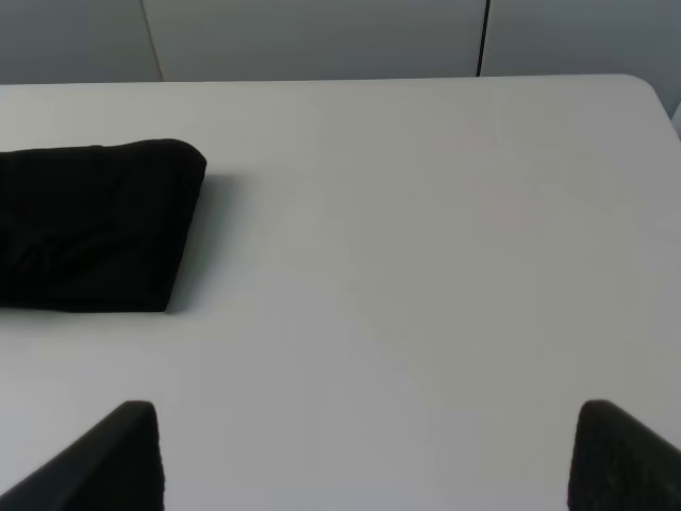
3D distance between the point at (499,346) and the point at (125,132)	38cm
which farther the point at (258,103) vs the point at (33,430)	the point at (258,103)
depth at the point at (63,218)	47cm
distance from camera to the point at (537,122)	61cm
distance from the point at (258,103) to the point at (33,430)	36cm
